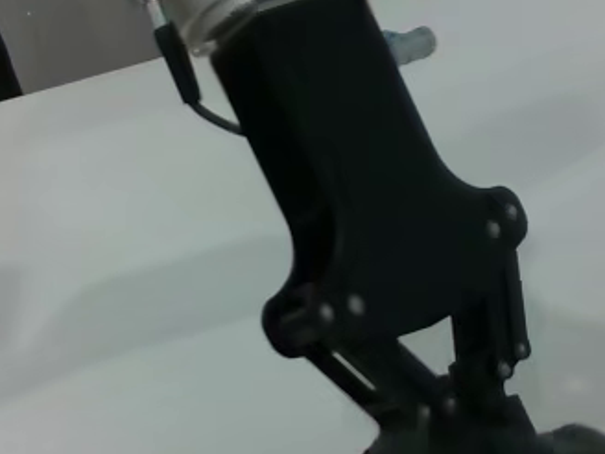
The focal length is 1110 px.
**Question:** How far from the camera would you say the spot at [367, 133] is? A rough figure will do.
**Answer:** Depth: 12 in.

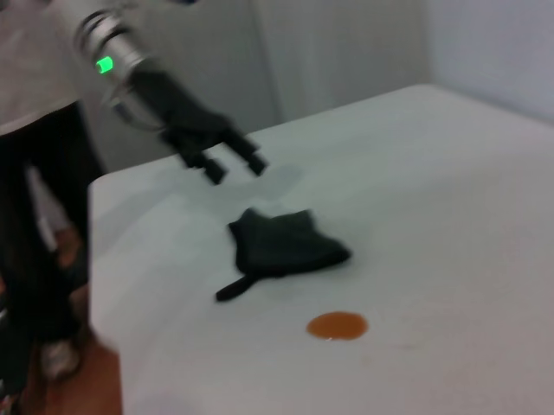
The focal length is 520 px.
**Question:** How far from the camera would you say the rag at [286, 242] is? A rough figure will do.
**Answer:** Depth: 21 in.

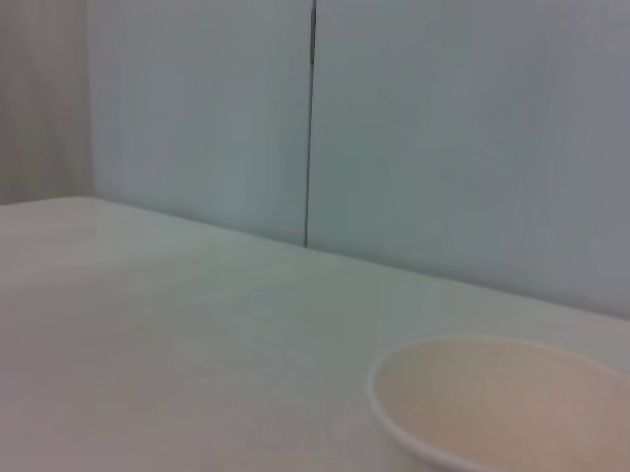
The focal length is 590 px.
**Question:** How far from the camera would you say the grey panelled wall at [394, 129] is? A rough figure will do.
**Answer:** Depth: 22 in.

